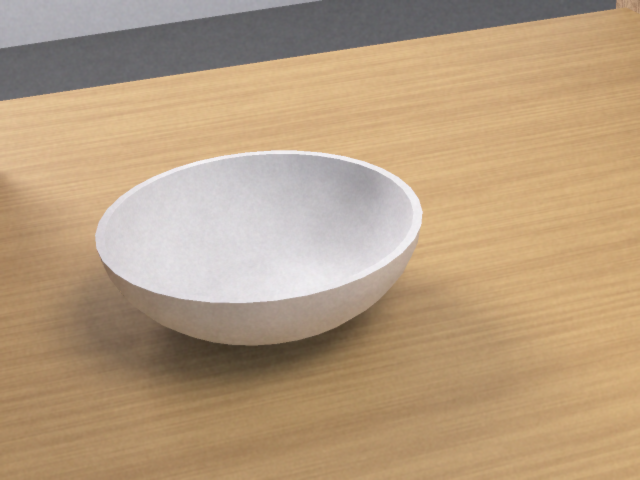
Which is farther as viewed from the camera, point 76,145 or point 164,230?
point 76,145

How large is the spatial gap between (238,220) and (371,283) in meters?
0.095

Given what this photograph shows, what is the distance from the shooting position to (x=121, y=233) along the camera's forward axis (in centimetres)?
38.9

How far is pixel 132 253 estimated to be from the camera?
390mm

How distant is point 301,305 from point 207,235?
95mm

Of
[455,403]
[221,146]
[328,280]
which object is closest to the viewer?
[455,403]

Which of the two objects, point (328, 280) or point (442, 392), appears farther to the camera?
point (328, 280)

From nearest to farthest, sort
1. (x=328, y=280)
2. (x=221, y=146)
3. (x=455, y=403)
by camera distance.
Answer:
(x=455, y=403)
(x=328, y=280)
(x=221, y=146)

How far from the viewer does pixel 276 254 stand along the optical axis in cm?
41.4

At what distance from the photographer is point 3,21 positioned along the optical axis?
11.765 ft

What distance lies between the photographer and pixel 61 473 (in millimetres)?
316

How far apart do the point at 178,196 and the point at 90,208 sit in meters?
0.068

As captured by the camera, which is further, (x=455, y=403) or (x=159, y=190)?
(x=159, y=190)

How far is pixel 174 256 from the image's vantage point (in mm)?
405

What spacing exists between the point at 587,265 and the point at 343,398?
116 millimetres

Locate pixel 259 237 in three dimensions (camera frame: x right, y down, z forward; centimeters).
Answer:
(-2.3, -0.1, 42.0)

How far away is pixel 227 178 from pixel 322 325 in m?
0.100

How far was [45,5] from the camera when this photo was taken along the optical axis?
11.829 feet

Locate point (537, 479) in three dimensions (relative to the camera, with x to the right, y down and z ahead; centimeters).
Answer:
(6.0, 6.6, 30.2)

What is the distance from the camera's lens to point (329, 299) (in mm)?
334

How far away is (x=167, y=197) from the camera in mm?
412

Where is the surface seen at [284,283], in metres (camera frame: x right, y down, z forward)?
(-0.013, 0.016, 0.394)

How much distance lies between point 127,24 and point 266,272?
11.334 feet
